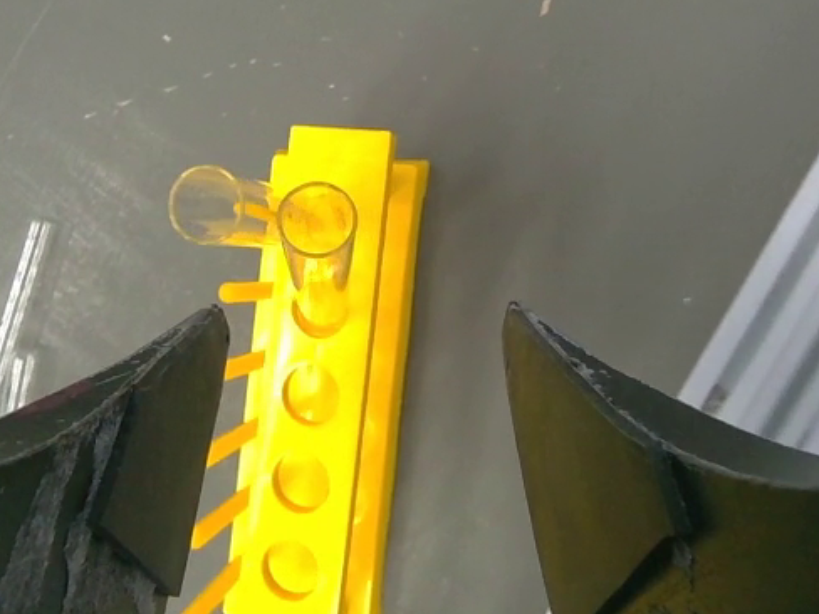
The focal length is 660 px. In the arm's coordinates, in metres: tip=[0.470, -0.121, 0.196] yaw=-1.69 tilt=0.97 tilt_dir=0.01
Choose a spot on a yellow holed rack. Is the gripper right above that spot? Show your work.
Yellow holed rack: pixel (316, 442)
Going straight down, the gripper lands at: (433, 310)
Error right in the image ~ -0.035 m
Error up in the image ~ -0.046 m
Image right, in the arm's axes = (cos(yaw), sin(yaw)) = (cos(-1.69), sin(-1.69)) = (-0.119, -0.993)
Image up, in the arm's axes = (-sin(yaw), cos(yaw)) = (0.993, -0.119)
Move = error right * image right + error up * image up = -0.035 * (-0.119, -0.993) + (-0.046) * (0.993, -0.119) = (-0.042, 0.040) m
New position = tip + move = (0.470, -0.121) + (-0.042, 0.040) = (0.428, -0.081) m
Length of the move = sqrt((-0.042)**2 + 0.040**2) = 0.058 m
Lined up (within 0.02 m)? 0.058 >= 0.02, so no
